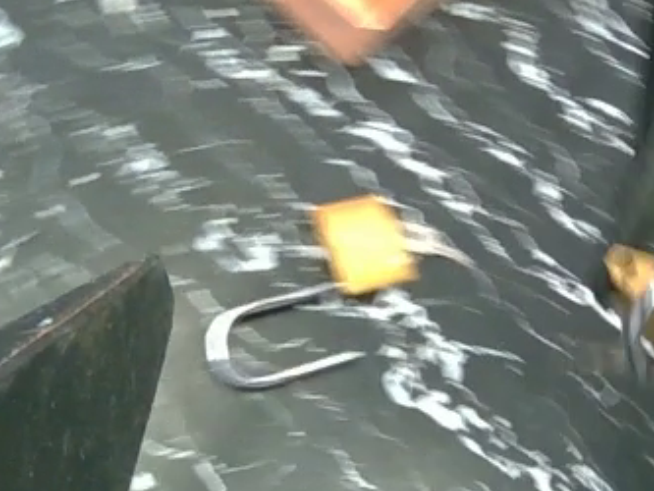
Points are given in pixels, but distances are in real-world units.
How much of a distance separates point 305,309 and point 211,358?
0.062 metres

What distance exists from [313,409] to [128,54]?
237 mm

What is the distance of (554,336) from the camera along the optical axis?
1.778 ft

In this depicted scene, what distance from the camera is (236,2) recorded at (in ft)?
1.863

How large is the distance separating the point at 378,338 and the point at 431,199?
10.9cm

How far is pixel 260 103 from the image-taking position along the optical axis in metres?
0.538

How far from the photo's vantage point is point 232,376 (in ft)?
1.489

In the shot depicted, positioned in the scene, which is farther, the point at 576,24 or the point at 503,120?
the point at 576,24

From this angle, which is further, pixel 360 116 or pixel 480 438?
pixel 360 116

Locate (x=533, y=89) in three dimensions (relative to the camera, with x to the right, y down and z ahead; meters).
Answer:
(0.160, -0.120, 0.636)

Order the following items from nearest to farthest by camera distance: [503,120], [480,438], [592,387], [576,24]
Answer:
[480,438], [592,387], [503,120], [576,24]

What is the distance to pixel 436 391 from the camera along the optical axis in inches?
19.49

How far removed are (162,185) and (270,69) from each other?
0.116 m

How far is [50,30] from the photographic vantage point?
507 millimetres

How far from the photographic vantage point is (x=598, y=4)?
715 mm

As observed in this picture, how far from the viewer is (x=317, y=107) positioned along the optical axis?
21.80 inches

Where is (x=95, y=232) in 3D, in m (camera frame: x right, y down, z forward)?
(-0.120, -0.008, 0.464)

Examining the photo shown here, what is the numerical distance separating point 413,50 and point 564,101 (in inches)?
5.19

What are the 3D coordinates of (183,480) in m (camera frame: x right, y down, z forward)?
(-0.067, 0.112, 0.426)

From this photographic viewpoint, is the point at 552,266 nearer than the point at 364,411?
No

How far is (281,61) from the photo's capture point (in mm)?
558

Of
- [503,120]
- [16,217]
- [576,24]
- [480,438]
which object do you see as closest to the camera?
[16,217]

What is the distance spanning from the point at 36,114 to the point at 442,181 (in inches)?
9.91
